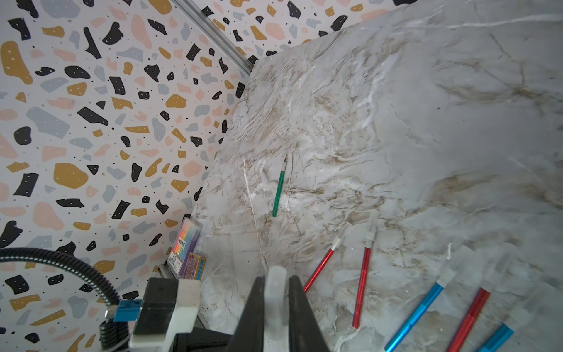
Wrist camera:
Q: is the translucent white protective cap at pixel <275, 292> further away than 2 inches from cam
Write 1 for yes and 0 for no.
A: 1
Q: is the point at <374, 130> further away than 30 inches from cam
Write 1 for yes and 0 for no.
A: 0
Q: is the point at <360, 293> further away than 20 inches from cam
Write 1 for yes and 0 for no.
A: 0
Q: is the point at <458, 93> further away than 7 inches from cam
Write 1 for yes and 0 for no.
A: 1
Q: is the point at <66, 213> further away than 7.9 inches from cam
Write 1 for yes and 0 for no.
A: 1
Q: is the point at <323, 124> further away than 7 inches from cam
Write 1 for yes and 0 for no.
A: 1
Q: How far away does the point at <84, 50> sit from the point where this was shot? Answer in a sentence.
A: The distance from the camera to the point at <84, 50> is 18.8 inches.
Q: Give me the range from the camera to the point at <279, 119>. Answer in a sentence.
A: Judging by eye, the point at <279, 119> is 20.1 inches from the camera.
